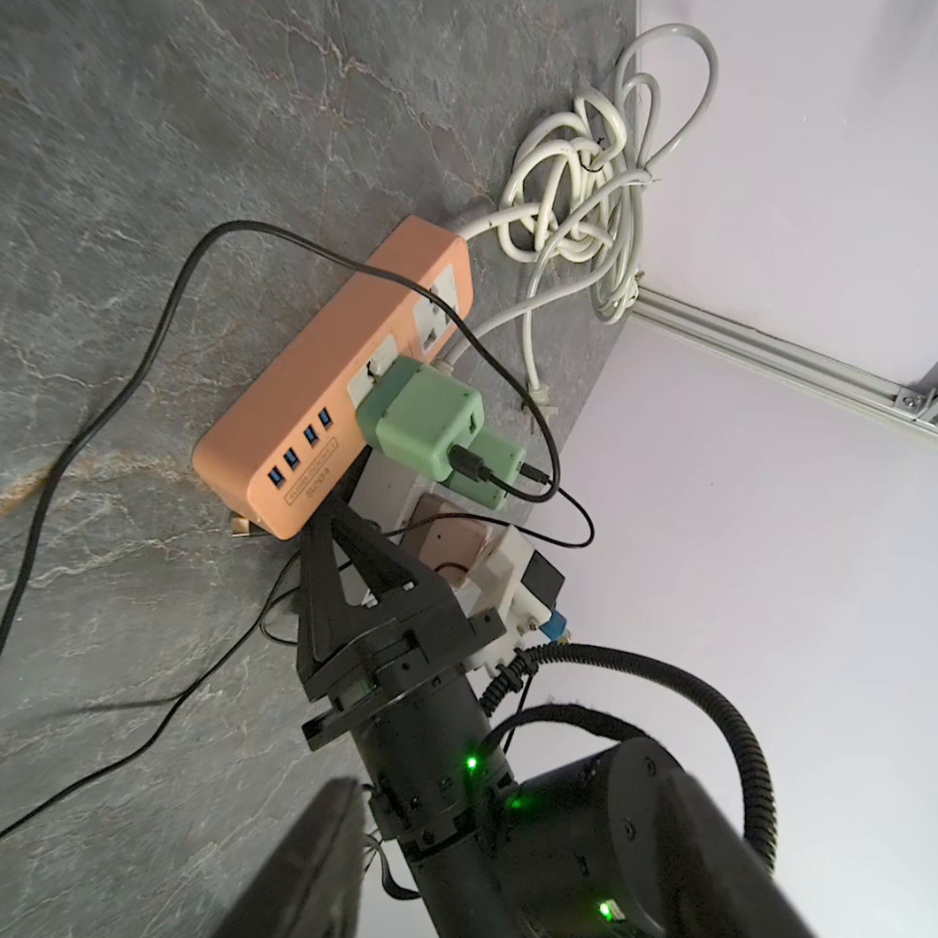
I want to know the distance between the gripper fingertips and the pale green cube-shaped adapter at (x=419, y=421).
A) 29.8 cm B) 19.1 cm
B
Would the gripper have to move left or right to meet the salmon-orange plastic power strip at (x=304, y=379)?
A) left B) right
A
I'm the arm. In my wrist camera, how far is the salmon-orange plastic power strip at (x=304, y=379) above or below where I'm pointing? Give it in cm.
0.5 cm up
